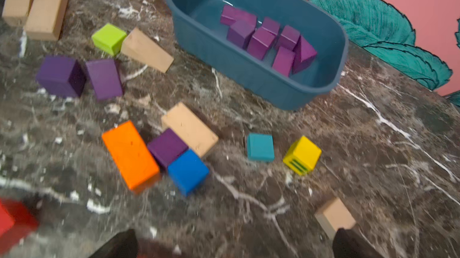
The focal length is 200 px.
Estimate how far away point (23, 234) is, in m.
0.167
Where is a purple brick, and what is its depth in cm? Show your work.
Pixel: (60, 76)
Edges: (56, 95), (66, 57)
Size in pixels = sqrt((66 - 56)^2 + (95 - 57)^2) = 39 px
Physical size ≈ 4.1 cm
Depth = focal length * physical size / size in pixels = 200 * 4.1 / 39 = 21.0 cm
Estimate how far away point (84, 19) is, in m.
0.284
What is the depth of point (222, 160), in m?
0.243
